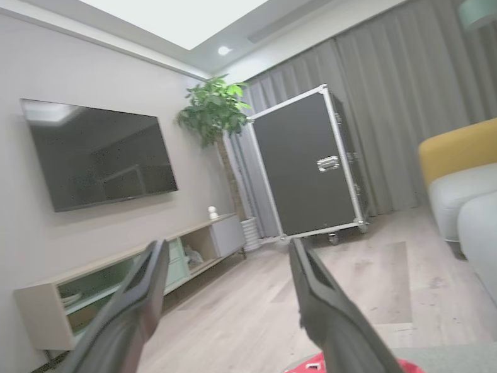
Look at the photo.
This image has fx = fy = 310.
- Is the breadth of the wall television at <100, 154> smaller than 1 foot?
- No.
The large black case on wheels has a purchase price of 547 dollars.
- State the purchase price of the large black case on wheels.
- The large black case on wheels has a purchase price of 547 dollars.
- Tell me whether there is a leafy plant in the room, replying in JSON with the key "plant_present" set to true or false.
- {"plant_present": true}
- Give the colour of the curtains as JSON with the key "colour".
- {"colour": "grey"}
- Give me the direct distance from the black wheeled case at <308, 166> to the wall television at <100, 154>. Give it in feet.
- Approximately 5.5 feet.
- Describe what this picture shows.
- A living room seen past two dark gripper fingers, with a wall-mounted screen above a low cabinet, a tall potted plant, a large black wheeled case in front of curtains, and part of a sofa on the right.
